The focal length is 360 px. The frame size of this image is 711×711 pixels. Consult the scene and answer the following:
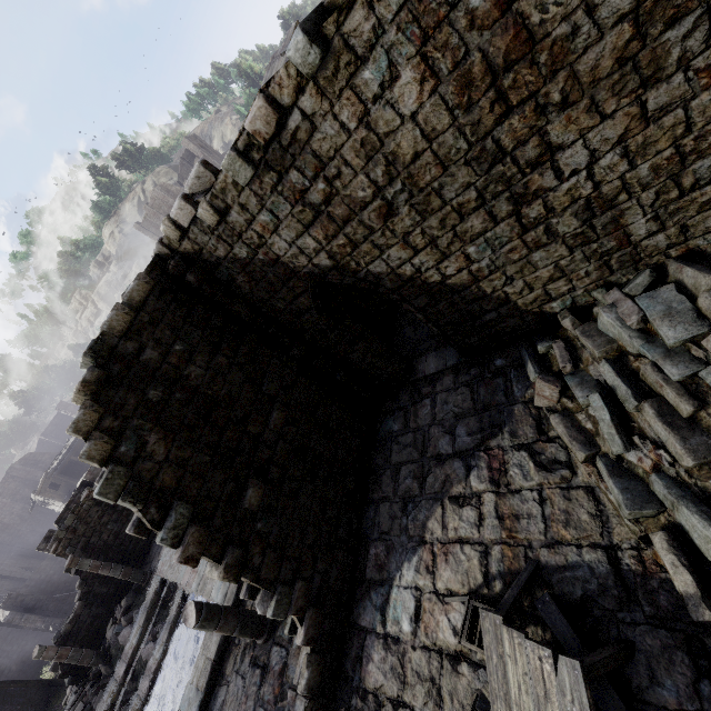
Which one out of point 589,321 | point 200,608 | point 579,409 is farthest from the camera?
point 200,608

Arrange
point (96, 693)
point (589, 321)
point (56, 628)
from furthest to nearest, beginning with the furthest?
point (56, 628) → point (96, 693) → point (589, 321)

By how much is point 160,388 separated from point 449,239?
19.8ft

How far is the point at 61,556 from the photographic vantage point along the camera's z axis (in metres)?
19.3

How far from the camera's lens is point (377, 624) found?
7117 mm

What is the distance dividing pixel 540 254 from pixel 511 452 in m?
3.60

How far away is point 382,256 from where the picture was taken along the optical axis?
260 inches

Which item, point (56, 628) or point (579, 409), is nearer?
point (579, 409)

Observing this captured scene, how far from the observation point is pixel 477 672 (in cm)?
539

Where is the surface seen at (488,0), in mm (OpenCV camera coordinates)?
(1372, -3668, 3674)

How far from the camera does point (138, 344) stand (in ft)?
22.6

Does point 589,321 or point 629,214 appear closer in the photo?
point 629,214

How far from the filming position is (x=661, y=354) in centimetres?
479

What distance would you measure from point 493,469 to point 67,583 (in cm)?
4920

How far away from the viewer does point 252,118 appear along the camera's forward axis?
16.4 ft

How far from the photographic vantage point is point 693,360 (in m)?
4.51

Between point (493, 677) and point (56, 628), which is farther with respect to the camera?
point (56, 628)

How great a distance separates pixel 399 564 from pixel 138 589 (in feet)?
61.5

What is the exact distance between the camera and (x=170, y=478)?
257 inches

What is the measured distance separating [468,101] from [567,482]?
18.8ft

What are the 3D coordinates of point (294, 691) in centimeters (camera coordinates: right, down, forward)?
(-119, 659, 697)

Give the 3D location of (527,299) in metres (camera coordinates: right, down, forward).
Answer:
(3.30, -1.08, 6.83)

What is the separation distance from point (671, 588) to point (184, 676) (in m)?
14.8
